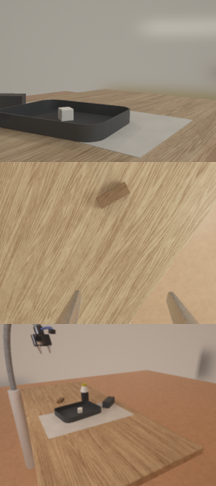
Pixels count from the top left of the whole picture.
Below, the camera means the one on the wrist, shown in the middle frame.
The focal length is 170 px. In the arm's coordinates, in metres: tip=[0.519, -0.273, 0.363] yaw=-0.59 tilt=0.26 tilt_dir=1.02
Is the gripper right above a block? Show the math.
Block: at (113, 195)
Spot straight below the gripper: (116, 225)
Error right in the image ≈ -0.009 m
Error up in the image ≈ 0.069 m
Image right, in the arm's axes = (cos(yaw), sin(yaw)) = (cos(-0.59), sin(-0.59)) = (0.831, -0.556)
Image up, in the arm's axes = (-sin(yaw), cos(yaw)) = (0.556, 0.831)
Move = error right · image right + error up · image up = -0.009 · (0.831, -0.556) + 0.069 · (0.556, 0.831) = (0.031, 0.062) m
New position = tip + move = (0.519, -0.273) + (0.031, 0.062) = (0.550, -0.211) m
Distance to move = √(0.031² + 0.062²) = 0.069 m
Lined up (within 0.02 m)? 0.069 ≥ 0.02, so no
